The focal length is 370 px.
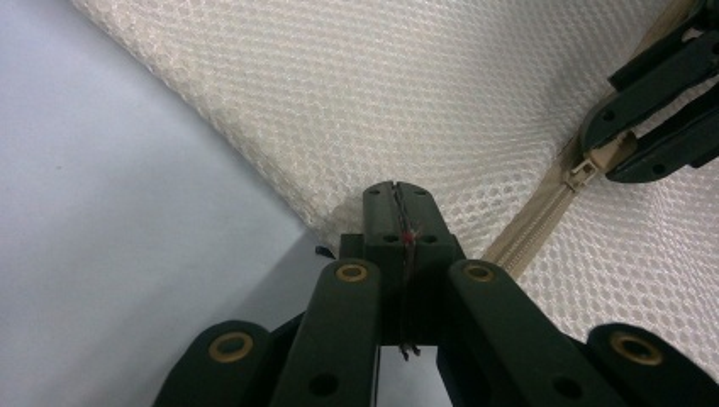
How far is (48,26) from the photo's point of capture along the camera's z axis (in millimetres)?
110

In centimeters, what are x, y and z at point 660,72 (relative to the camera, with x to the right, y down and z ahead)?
(8.9, -3.9, 10.8)

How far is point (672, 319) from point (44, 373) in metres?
0.171

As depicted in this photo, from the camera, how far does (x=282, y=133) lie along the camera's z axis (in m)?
0.112

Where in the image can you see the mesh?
(424, 102)

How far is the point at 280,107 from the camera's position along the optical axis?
0.377ft

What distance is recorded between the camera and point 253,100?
113mm

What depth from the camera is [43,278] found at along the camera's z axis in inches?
3.61

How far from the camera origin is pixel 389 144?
0.120m

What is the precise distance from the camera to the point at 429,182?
11.1cm

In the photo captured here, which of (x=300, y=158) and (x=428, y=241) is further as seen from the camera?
(x=300, y=158)

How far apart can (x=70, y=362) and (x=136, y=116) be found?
6.7cm

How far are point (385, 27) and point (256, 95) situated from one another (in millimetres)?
56

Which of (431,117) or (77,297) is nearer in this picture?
(77,297)

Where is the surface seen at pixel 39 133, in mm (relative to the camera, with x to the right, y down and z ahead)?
(-89, -20, 101)

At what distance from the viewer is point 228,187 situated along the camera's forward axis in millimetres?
108

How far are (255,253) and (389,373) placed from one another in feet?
0.164

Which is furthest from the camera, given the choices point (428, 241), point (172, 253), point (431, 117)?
point (431, 117)
